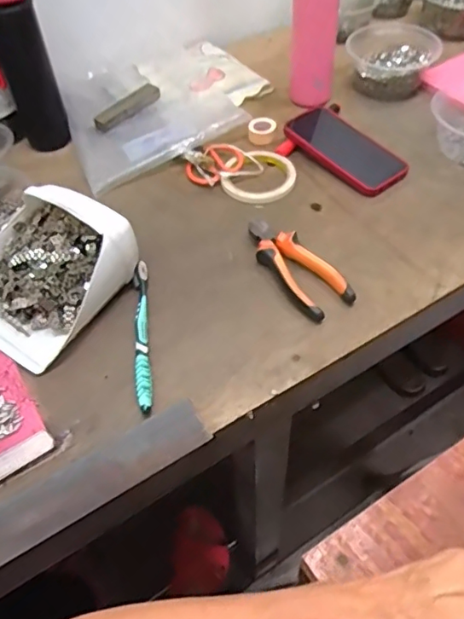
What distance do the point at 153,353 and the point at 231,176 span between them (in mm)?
282

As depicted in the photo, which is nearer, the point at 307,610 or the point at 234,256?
the point at 307,610

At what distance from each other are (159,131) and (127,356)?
359 millimetres

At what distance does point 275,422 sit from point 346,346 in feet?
0.351

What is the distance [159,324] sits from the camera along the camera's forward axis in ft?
1.881

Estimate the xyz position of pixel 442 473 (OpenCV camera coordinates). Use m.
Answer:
(0.191, 0.149, 0.509)

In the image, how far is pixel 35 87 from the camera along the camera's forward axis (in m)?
0.734

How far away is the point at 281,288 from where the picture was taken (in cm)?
60.1

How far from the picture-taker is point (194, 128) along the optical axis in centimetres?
76.4

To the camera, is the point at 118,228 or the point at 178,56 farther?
the point at 178,56

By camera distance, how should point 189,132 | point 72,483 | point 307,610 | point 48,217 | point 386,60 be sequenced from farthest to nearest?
1. point 386,60
2. point 189,132
3. point 48,217
4. point 72,483
5. point 307,610

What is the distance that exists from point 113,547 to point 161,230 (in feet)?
1.923

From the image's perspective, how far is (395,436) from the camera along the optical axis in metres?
1.088

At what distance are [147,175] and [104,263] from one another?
22.5cm

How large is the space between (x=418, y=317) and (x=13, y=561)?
1.456ft

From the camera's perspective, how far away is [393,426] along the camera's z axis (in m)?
1.093

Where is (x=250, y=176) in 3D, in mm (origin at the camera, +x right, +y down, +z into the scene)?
(24, -174, 716)

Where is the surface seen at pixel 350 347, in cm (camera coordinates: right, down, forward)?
(11.8, 3.8, 55.3)

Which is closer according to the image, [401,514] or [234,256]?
[401,514]

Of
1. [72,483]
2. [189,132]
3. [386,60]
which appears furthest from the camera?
[386,60]

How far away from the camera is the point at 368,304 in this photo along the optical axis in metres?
0.586

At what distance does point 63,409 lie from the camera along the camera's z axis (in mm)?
523

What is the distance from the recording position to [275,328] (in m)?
0.570
